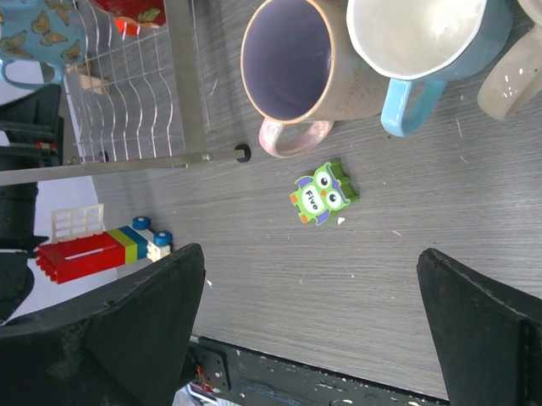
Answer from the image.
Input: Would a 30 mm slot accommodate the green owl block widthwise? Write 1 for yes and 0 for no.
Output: 0
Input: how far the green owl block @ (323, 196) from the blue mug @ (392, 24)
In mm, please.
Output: 190 mm
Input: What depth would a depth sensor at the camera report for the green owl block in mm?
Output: 382 mm
